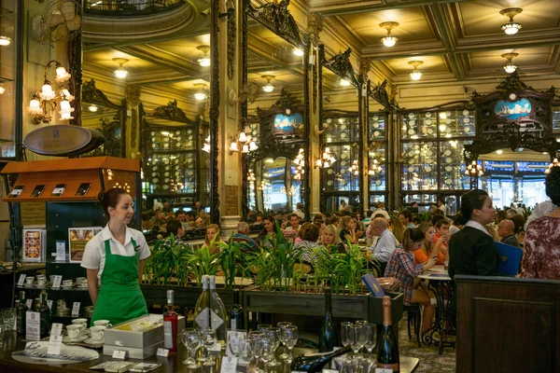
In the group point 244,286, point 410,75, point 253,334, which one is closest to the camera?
point 253,334

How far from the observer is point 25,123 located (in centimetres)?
589

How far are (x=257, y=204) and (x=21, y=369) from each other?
7806mm

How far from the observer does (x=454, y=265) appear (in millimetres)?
4023

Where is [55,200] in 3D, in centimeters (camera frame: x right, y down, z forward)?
(-164, 10, 443)

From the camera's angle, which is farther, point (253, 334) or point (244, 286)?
point (244, 286)

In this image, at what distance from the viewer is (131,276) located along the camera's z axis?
349 cm

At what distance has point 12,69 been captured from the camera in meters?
5.86

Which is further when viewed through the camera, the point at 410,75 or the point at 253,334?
the point at 410,75

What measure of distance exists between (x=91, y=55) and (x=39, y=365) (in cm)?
469

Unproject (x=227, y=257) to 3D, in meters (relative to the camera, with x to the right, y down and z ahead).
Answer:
(-0.36, 0.49, 4.13)

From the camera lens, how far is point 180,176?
7941 mm

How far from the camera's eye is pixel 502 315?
367cm

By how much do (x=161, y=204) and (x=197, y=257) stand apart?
3.61 meters

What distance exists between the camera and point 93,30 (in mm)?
6711

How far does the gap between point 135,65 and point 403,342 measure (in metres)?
4.43

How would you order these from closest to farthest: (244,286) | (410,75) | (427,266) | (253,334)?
1. (253,334)
2. (244,286)
3. (427,266)
4. (410,75)

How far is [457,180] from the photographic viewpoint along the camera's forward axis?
758 inches

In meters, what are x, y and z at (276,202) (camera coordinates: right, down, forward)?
(-0.06, 0.31, 11.40)

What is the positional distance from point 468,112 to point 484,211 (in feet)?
53.4

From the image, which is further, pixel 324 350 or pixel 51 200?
pixel 51 200

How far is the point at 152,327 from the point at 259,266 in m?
1.63

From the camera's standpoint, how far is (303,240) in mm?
6977
